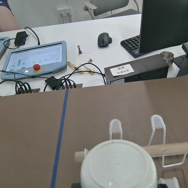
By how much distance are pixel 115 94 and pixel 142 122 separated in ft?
0.396

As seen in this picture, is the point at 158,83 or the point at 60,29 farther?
the point at 60,29

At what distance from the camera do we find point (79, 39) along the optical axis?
3.246 ft

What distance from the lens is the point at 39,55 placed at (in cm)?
88.1

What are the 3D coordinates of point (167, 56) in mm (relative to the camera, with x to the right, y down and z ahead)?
(303, -154, 732)

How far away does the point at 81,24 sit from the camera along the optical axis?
1.104m

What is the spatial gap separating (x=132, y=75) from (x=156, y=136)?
26.9cm

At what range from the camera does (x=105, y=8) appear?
5.991 ft

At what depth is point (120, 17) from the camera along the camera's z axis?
43.21 inches

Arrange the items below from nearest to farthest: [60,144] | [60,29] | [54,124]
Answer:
[60,144], [54,124], [60,29]

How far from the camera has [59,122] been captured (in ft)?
1.657

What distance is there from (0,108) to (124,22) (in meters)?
0.813

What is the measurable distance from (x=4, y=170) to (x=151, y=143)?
352 mm

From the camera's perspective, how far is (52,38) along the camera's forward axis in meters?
1.032

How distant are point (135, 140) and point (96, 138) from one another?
0.310 ft

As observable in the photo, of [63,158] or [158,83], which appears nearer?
[63,158]

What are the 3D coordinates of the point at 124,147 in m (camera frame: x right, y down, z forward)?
(0.024, 0.043, 0.144)

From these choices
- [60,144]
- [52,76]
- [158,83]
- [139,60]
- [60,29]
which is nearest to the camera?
[60,144]

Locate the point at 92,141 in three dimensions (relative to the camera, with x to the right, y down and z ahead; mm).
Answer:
(-4, 117, 450)

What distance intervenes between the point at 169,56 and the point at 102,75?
11.28 inches

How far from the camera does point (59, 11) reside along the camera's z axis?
2.282 metres

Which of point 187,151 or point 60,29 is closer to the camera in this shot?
point 187,151

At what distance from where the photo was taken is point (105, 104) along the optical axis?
0.524 metres
